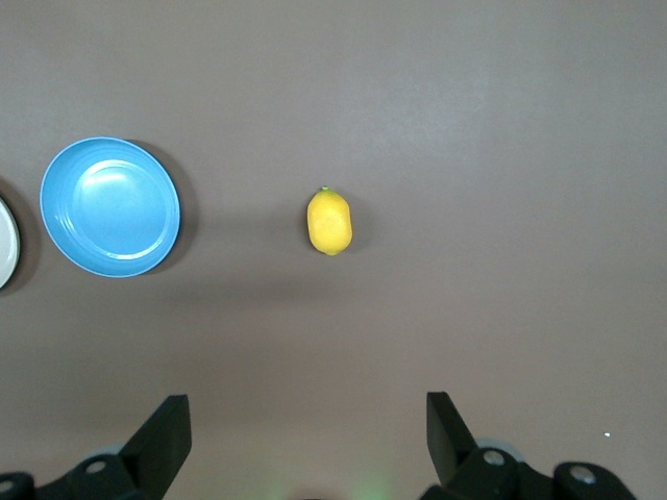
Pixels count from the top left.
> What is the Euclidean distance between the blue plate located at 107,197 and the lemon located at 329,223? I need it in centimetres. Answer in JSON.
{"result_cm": 32.6}
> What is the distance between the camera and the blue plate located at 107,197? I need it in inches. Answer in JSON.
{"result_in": 22.7}
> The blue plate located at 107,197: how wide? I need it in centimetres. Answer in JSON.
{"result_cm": 19.3}
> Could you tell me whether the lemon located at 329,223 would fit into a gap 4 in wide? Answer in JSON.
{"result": true}
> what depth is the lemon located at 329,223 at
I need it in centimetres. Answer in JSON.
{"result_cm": 52.8}
